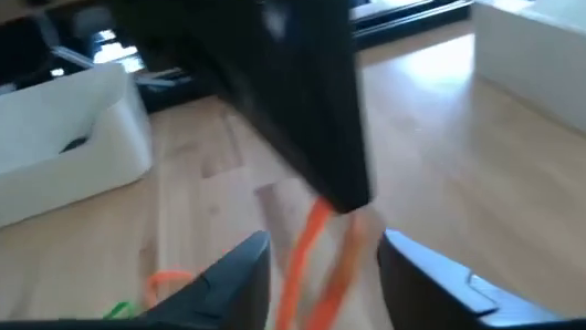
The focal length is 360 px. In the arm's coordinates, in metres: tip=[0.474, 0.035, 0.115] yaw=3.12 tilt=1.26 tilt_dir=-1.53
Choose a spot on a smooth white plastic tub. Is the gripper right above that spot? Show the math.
Smooth white plastic tub: pixel (9, 178)
Going straight down, the gripper lands at: (330, 244)
Gap right in the image ≈ -0.284 m
Gap up in the image ≈ 0.177 m
Image right, in the arm's axes = (cos(yaw), sin(yaw)) = (cos(3.12), sin(3.12)) = (-1.000, 0.022)
Image up, in the arm's axes = (-sin(yaw), cos(yaw)) = (-0.022, -1.000)
Move = gap right · image right + gap up · image up = -0.284 · (-1.000, 0.022) + 0.177 · (-0.022, -1.000) = (0.280, -0.183) m
Goal = tip + move = (0.474, 0.035) + (0.280, -0.183) = (0.754, -0.148) m
Length of the move = √(0.280² + (-0.183)²) = 0.334 m
Lined up (within 0.02 m)? 0.334 ≥ 0.02, so no
